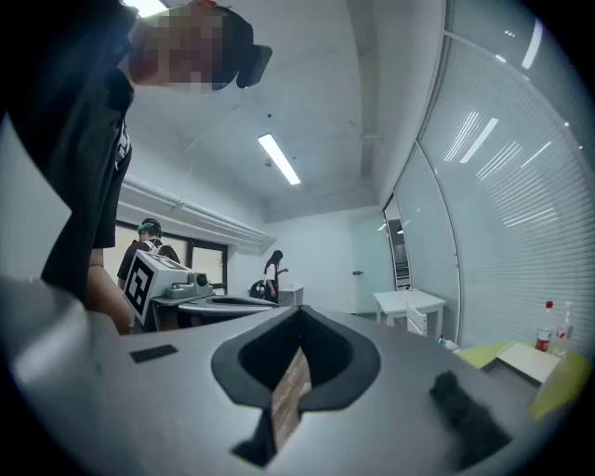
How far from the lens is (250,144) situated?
2250 mm

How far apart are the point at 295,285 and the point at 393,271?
2250mm

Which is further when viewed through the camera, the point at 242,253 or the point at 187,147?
the point at 242,253

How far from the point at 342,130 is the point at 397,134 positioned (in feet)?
3.410

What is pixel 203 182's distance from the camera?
7.173 feet

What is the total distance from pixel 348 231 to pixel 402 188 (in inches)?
61.76

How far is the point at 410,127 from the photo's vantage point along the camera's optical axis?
107.3cm

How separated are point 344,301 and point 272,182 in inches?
130.15

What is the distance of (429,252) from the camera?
127.0 cm

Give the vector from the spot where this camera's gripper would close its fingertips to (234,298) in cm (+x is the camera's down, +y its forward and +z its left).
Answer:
(3.3, 6.8, 8.3)

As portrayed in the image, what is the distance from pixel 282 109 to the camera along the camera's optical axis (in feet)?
5.526

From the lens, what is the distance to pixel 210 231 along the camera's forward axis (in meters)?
2.235

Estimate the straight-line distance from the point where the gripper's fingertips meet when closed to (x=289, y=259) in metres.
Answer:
3.418

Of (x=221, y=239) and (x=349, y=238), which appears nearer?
(x=221, y=239)

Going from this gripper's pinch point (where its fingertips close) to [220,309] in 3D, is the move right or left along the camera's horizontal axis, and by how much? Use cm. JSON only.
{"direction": "left", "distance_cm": 7.0}

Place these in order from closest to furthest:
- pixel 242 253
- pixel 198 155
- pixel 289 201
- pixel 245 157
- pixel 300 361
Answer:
1. pixel 300 361
2. pixel 198 155
3. pixel 245 157
4. pixel 242 253
5. pixel 289 201

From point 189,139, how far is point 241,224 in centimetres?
183.6

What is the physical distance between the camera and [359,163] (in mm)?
2856

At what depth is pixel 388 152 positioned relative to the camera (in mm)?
1881

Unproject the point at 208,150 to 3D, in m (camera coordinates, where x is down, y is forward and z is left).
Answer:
(-1.642, 2.131, 1.723)

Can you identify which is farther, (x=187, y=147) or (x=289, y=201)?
(x=289, y=201)

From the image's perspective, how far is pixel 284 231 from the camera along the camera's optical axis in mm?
3704

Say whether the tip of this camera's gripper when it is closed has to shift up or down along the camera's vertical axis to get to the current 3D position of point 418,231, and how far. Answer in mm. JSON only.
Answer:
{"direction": "up", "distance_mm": 116}

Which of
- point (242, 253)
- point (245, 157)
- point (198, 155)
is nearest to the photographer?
point (198, 155)

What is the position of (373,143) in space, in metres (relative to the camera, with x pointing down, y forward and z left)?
(-1.925, 2.389, -1.513)

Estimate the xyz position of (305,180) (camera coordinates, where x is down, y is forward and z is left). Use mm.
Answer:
(-1449, 3476, -143)

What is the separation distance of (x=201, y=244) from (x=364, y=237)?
3446 millimetres
